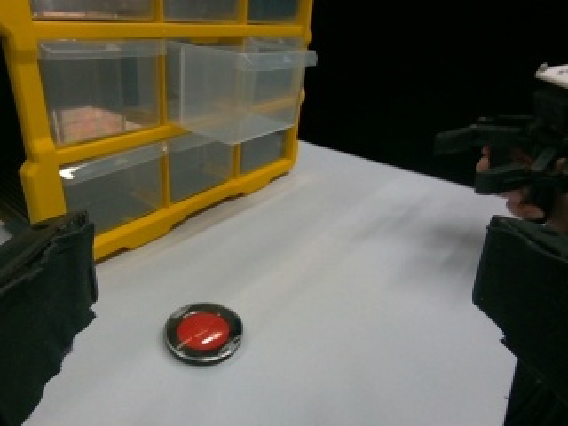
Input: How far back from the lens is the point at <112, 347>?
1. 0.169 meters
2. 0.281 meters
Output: 2
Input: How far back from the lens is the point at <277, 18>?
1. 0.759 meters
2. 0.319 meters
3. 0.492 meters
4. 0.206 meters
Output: 3
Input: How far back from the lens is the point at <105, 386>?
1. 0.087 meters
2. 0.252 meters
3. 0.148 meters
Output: 2
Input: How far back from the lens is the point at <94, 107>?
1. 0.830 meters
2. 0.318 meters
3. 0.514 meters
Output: 2
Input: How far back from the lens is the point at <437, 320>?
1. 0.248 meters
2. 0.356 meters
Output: 2
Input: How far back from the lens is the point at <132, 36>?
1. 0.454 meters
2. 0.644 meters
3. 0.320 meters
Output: 3
